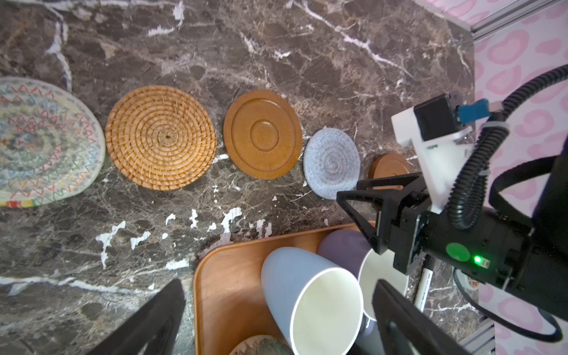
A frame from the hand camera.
Which way must you shift to be aligned with the tray at [231, 312]: left or right?
left
Which way must you shift to be aligned with the smooth brown coaster at [261, 127]: left or right?
left
Which way must you shift to be aligned with the rattan coaster at [160, 131]: left or right?
left
What is the depth gap between the gripper fingertips and the smooth brown coaster at [261, 127], along the approach direction only?
20.0 centimetres
